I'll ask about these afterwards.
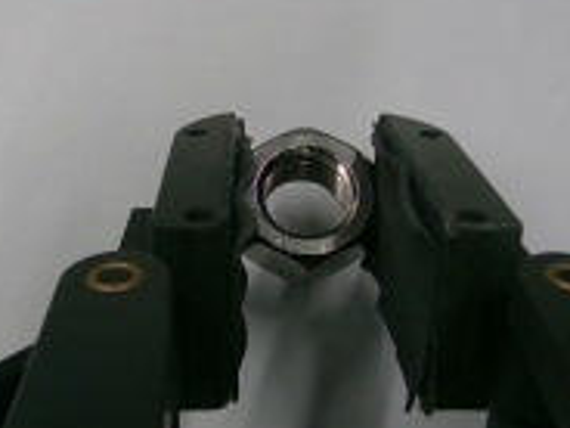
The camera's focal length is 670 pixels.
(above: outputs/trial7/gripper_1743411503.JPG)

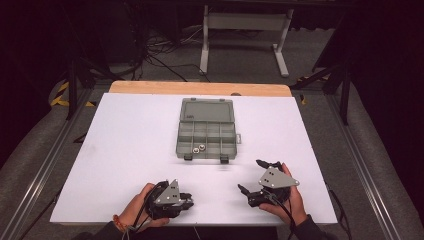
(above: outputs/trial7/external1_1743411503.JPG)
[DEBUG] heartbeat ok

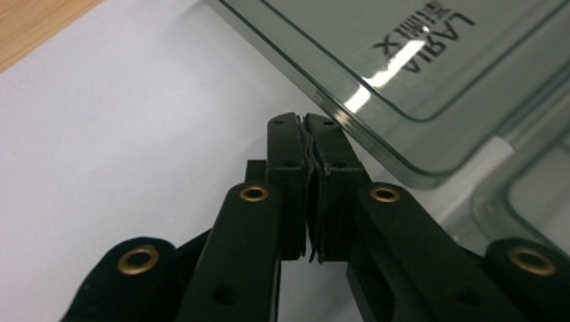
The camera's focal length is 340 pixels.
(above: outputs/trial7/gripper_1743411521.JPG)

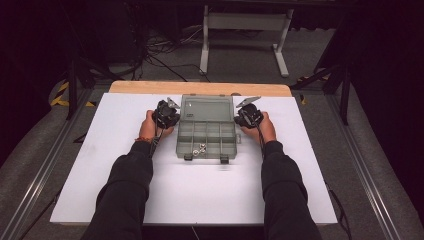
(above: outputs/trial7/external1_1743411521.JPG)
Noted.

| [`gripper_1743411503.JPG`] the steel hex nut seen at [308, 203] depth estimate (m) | 0.11 |
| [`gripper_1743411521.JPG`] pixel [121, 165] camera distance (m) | 0.12 |
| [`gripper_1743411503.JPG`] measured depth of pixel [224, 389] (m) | 0.09 |
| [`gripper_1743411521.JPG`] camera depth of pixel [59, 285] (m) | 0.11 |
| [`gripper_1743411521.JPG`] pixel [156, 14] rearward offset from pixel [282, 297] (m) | 0.05 |
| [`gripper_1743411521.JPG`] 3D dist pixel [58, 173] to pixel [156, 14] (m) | 0.08 |
